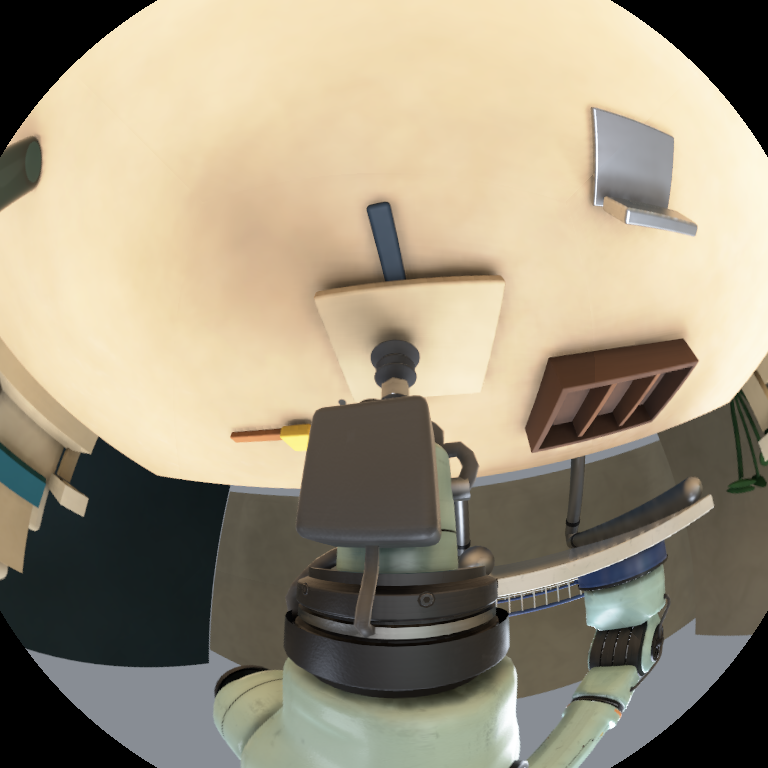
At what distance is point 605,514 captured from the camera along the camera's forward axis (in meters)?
2.187

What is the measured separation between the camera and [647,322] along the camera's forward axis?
0.126 m

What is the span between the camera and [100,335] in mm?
139

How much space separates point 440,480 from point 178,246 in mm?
164

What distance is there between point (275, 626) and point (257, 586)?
2.052ft

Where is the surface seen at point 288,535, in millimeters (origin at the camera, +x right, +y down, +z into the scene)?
(-1290, 2047, 3078)

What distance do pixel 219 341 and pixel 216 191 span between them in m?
0.098

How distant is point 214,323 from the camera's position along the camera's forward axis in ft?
0.465

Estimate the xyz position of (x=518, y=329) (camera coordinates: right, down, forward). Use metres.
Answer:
(0.080, -0.032, 0.144)

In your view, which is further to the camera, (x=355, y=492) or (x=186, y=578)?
(x=186, y=578)

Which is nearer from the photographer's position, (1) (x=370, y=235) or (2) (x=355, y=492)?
(2) (x=355, y=492)

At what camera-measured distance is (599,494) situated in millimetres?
2365

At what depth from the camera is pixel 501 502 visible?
2.748m

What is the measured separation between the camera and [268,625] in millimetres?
2254

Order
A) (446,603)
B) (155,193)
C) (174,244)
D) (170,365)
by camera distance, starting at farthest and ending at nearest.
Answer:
(170,365) → (174,244) → (155,193) → (446,603)

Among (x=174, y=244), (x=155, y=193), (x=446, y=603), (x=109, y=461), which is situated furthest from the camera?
(x=109, y=461)

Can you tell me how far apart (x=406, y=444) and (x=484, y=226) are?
0.100 meters

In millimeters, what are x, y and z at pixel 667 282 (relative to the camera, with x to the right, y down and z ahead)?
(190, -68, 98)

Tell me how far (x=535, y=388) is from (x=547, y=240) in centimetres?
12.1

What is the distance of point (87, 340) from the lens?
0.462ft

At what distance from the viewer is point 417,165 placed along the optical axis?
8.0 centimetres

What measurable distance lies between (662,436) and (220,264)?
410.7 cm

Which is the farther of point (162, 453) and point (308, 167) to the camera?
point (162, 453)
